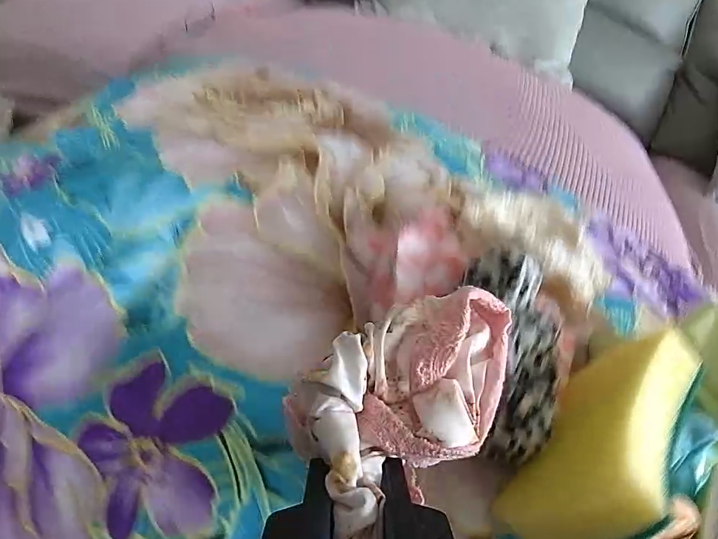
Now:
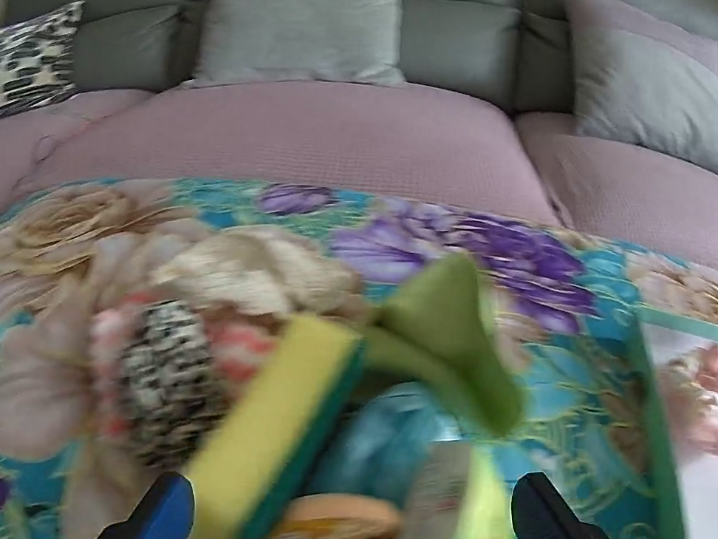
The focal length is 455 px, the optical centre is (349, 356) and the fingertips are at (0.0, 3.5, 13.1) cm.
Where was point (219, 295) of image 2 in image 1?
[563, 269]
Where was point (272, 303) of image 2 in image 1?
[589, 291]
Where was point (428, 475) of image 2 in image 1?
[717, 492]
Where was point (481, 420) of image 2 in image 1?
out of view
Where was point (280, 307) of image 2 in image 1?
[591, 297]
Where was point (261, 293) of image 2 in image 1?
[587, 280]
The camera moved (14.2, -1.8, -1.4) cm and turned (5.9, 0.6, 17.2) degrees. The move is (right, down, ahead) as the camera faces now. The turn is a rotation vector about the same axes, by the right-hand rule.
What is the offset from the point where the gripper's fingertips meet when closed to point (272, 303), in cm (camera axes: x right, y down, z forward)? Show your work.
In image 1: (589, 291)
Lens distortion: too large to triangulate
Depth by eye: about 22.0 cm
Right of the camera = (x - centre x) * depth / focal length = (272 - 349) * 22.0 / 455 = -3.7 cm
Down from the camera = (y - centre y) * depth / focal length = (303 - 356) * 22.0 / 455 = -2.6 cm
From the fingertips = (right, down, depth) - fingertips = (-3.7, -2.6, 22.0) - (0.0, 3.5, 13.1) = (-3.7, -6.1, 8.9) cm
If I closed now, would that point be between the fingertips? no
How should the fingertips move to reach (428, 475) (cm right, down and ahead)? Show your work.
In image 1: (717, 492)
Lens distortion: too large to triangulate
Depth by eye: about 15.2 cm
Right of the camera = (x - centre x) * depth / focal length = (428 - 349) * 15.2 / 455 = 2.6 cm
Down from the camera = (y - centre y) * depth / focal length = (475 - 356) * 15.2 / 455 = 4.0 cm
From the fingertips = (right, down, depth) - fingertips = (2.6, 4.0, 15.2) - (0.0, 3.5, 13.1) = (2.6, 0.5, 2.1) cm
If I closed now, would that point be between the fingertips? no
